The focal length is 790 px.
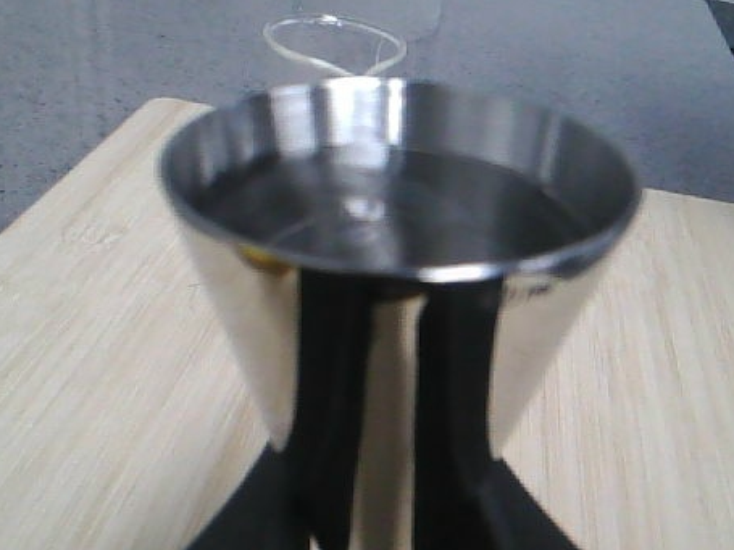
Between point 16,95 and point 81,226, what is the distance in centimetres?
15.2

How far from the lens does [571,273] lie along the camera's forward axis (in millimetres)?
69

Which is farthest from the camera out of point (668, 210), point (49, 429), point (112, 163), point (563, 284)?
point (668, 210)

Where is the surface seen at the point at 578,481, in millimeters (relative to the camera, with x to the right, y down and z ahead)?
(54, 53, 204)

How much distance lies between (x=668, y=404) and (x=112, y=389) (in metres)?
0.16

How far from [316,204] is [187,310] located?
15.2 cm

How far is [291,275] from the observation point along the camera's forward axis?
6.4 centimetres

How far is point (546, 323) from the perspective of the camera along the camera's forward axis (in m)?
0.07

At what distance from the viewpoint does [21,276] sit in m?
0.25

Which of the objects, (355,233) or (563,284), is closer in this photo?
(563,284)

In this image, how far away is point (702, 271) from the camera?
11.59 inches

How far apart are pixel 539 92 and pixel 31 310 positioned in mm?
337

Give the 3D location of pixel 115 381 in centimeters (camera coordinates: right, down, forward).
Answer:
(-6.7, 2.8, 21.6)

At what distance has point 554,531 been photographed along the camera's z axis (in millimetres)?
88

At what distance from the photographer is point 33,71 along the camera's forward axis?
0.41 meters

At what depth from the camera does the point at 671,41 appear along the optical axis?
594 mm

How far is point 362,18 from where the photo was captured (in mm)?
550

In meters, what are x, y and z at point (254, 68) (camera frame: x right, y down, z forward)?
(-0.064, -0.118, 0.453)

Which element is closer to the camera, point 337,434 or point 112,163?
point 337,434

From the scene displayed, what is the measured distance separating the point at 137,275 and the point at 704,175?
0.29 meters

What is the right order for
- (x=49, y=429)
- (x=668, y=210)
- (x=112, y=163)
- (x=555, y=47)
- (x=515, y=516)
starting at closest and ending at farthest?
(x=515, y=516), (x=49, y=429), (x=112, y=163), (x=668, y=210), (x=555, y=47)

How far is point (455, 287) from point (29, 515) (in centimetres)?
15.1
